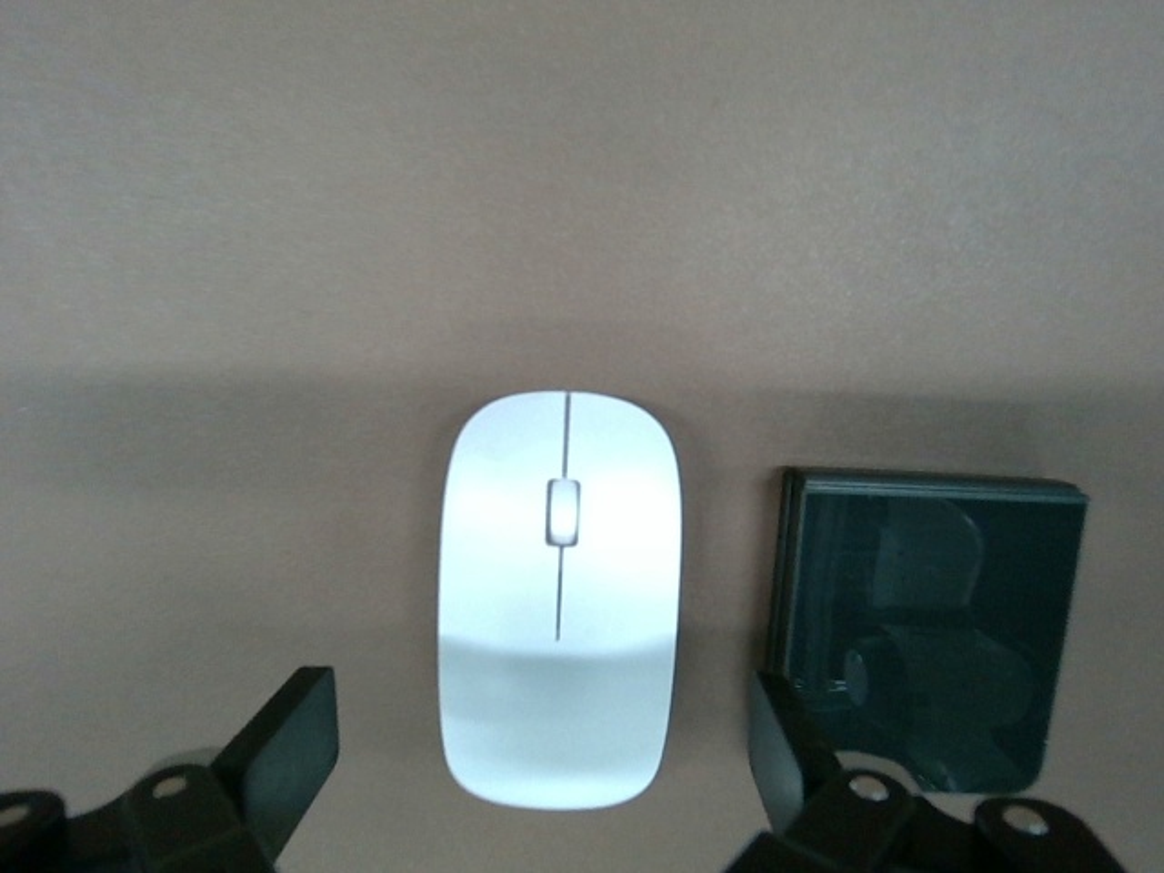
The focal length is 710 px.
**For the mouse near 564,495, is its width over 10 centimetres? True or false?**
false

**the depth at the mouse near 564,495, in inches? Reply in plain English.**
The mouse near 564,495 appears at a camera distance of 6.3 inches.

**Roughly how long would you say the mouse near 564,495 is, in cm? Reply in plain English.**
Judging from the image, the mouse near 564,495 is about 10.4 centimetres long.

